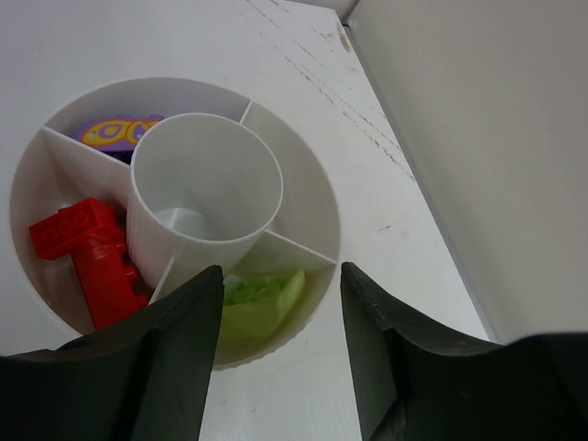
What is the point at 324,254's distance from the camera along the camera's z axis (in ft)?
0.632

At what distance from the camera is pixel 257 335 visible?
16.9 cm

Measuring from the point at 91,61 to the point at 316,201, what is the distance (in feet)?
0.722

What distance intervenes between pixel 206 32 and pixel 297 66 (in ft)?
0.312

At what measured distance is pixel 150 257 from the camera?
16.2cm

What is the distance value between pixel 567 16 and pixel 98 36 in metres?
0.370

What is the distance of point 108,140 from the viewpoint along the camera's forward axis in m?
0.174

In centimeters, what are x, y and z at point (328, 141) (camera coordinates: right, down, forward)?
(3.3, -7.5, 35.6)

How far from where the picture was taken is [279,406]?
23.6cm

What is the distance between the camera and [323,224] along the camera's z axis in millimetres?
203

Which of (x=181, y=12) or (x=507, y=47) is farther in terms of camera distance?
(x=181, y=12)

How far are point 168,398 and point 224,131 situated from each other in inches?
4.62

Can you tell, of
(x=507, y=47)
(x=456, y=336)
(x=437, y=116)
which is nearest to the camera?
(x=456, y=336)

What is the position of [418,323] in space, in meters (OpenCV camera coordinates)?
(0.028, 0.024, 0.084)

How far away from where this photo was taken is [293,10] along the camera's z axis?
424 mm

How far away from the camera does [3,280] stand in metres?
0.206

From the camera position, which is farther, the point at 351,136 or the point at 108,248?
the point at 351,136

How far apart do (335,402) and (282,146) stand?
0.576 ft

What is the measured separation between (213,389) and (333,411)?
0.278 ft

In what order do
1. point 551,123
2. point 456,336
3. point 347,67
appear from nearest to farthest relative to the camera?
1. point 456,336
2. point 551,123
3. point 347,67

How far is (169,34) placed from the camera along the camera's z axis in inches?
13.09

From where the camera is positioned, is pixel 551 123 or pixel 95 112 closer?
pixel 95 112

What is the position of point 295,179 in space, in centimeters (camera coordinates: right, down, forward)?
(0.1, -2.4, 22.1)
